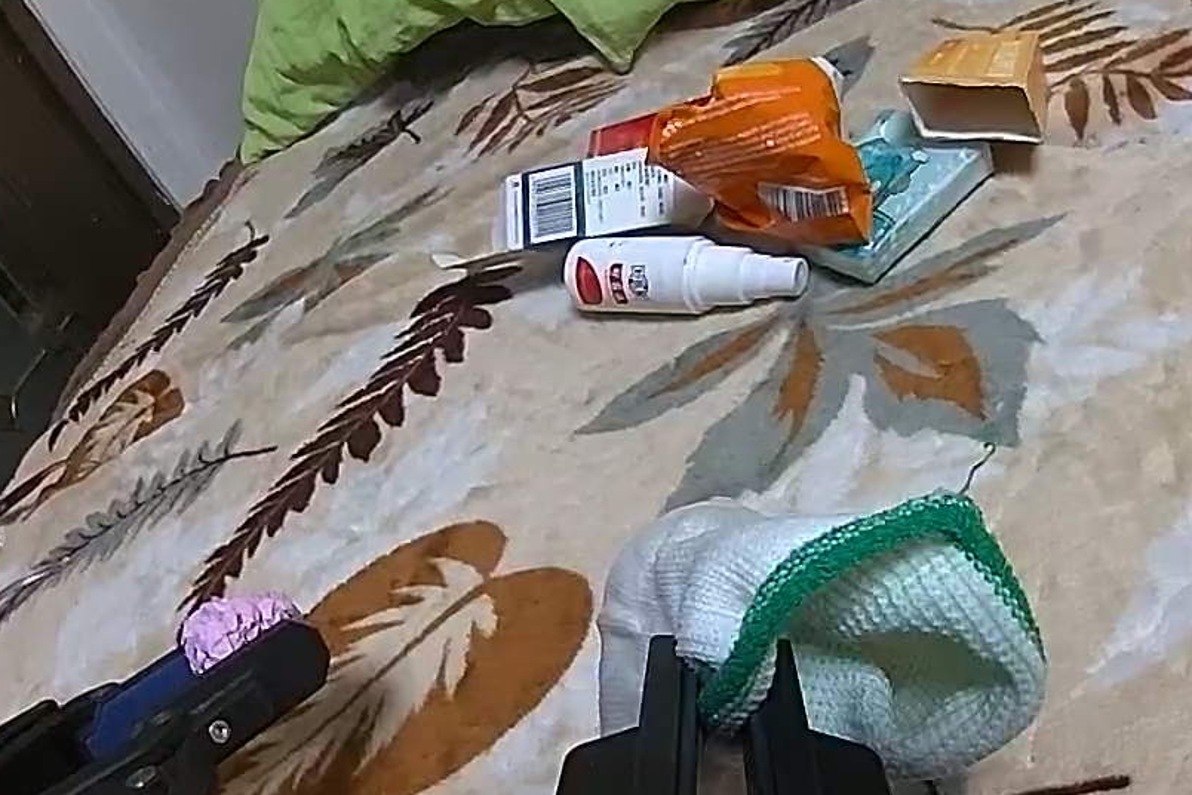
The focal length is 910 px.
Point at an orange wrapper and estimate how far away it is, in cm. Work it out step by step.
Pixel: (764, 144)
Edges: (654, 163), (855, 149)
Size in the image = √((855 - 654)² + (163 - 149)²) = 201 px
Physical size ≈ 6.9 cm
Depth = focal length × physical size / size in the image = 910 × 6.9 / 201 = 31.2 cm
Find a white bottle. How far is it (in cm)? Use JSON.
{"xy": [616, 272], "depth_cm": 34.6}
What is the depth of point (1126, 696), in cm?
17.5
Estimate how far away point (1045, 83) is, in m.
0.361
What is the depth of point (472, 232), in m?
0.459
